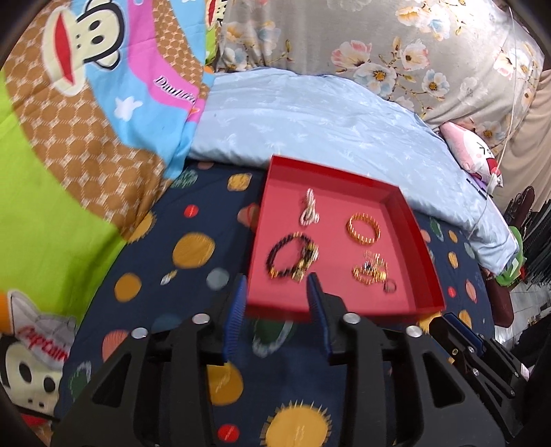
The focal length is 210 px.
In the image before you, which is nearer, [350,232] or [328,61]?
[350,232]

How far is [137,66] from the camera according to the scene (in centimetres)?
27.3

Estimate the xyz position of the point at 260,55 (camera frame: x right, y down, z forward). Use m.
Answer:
(-0.074, -0.827, 0.799)

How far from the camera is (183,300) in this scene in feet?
0.652

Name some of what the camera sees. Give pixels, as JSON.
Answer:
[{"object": "gold bangle", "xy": [363, 229]}, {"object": "gold chain", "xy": [370, 270]}, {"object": "monkey-print blanket", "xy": [86, 138]}, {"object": "red tray", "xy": [362, 309]}]

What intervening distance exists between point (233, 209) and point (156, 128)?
0.643 ft

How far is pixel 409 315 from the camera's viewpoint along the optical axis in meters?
0.185

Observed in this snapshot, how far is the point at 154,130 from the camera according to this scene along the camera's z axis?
0.281m

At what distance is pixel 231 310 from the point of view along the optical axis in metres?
0.082

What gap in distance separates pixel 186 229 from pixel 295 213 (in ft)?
0.514

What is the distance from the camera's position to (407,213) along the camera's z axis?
0.305m

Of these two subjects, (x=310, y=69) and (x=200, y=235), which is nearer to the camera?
(x=200, y=235)

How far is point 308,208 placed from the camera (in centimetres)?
31.1

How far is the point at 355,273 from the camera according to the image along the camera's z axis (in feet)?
0.851

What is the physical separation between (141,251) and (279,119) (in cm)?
39.6

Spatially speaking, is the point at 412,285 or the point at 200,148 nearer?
the point at 412,285

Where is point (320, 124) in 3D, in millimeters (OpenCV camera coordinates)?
(111, -249, 485)

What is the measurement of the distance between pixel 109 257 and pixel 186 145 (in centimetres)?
22.2
